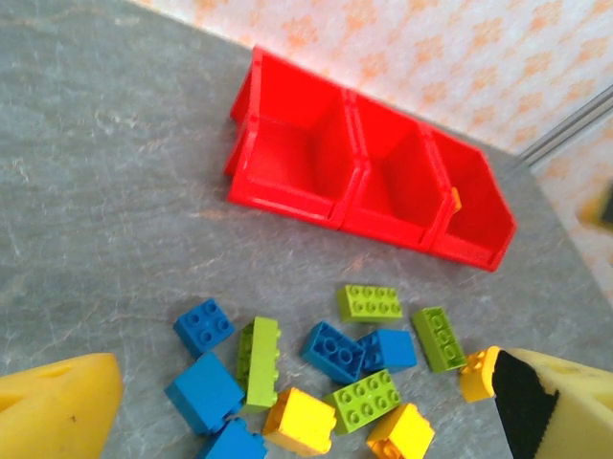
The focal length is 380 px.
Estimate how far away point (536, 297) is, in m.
0.560
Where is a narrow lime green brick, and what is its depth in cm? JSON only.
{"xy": [362, 303], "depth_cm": 36.3}
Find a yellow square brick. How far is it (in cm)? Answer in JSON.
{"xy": [301, 421], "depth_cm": 26.3}
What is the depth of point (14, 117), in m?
0.315
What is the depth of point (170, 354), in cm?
27.5
